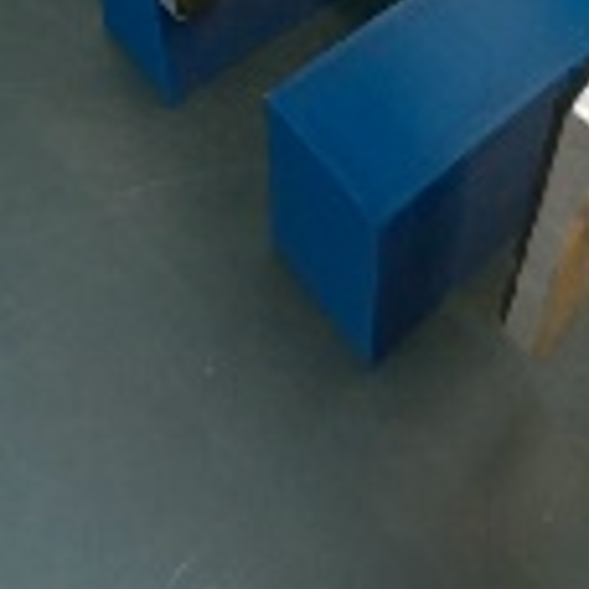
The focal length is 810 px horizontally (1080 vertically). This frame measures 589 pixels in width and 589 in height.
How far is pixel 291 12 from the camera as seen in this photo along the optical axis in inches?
7.60

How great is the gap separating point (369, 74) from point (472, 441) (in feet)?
0.182

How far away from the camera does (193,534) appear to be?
136 mm

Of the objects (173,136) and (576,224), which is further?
(173,136)

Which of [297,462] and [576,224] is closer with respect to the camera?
[576,224]

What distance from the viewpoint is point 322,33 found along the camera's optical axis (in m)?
0.196

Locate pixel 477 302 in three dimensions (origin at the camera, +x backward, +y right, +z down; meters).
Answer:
(-0.158, 0.036, 0.001)

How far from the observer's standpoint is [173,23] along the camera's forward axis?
0.170 meters

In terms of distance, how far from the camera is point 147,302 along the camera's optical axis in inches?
6.28

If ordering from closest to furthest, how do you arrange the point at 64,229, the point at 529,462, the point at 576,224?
the point at 576,224
the point at 529,462
the point at 64,229

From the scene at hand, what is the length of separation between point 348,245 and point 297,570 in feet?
0.136

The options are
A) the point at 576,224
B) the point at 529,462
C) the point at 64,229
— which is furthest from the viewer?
the point at 64,229

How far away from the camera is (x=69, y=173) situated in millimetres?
176

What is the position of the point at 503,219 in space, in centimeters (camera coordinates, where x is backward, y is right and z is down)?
(-15.9, 4.1, -1.1)

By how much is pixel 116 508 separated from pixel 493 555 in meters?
0.064

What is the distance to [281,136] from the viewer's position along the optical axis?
0.145 meters

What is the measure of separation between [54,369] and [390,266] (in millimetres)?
65

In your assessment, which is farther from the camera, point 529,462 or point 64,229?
point 64,229

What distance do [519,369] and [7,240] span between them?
104mm

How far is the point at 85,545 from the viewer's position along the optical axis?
0.445ft

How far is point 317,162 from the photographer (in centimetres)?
13.5

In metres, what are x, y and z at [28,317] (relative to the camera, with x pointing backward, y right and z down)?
(-0.158, -0.052, 0.003)
